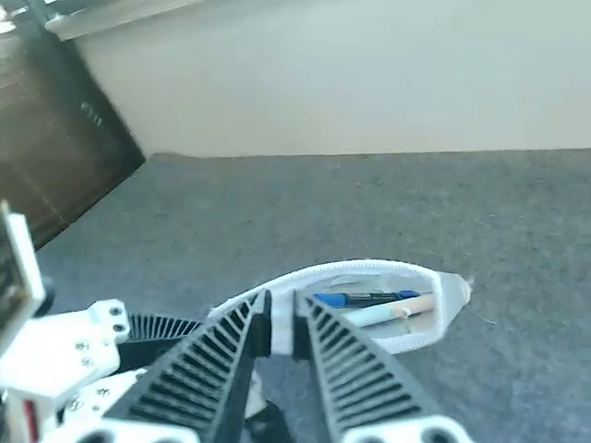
**Question:** distance the pale wall at pixel 370,73 and the dark wooden cabinet at pixel 46,138
I need it in inches.
**Answer:** 24 inches

**Question:** Guess how far the dark wooden cabinet at pixel 46,138 is from the lens. I need it in inches.
**Answer:** 31 inches

**Question:** What's the depth of the pale wall at pixel 370,73 in this frame, in inches?
**Answer:** 22 inches

**Question:** What distance separates the surface at 386,371 from the camera, in inches?
**Answer:** 4 inches

**Question:** Tell me the distance from the viewpoint to the surface at 186,51. I need it in inches.
**Answer:** 27 inches

**Question:** How much distance separates the camera from the surface at 521,248, in inches?
**Answer:** 16 inches

